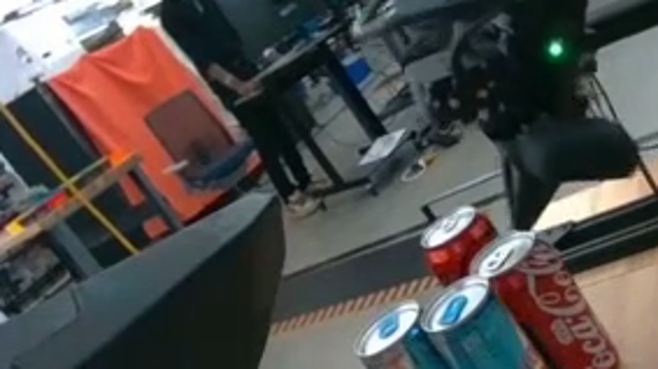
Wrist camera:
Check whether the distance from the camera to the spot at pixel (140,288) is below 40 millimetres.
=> Nope
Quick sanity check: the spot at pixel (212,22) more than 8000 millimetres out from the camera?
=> Nope
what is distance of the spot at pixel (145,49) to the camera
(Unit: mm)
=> Close to 5011 millimetres.
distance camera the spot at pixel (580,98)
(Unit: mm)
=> 463 millimetres from the camera.
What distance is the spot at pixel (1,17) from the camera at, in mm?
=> About 4845 millimetres.
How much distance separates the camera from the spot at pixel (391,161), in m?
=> Somewhere near 4.606 metres.
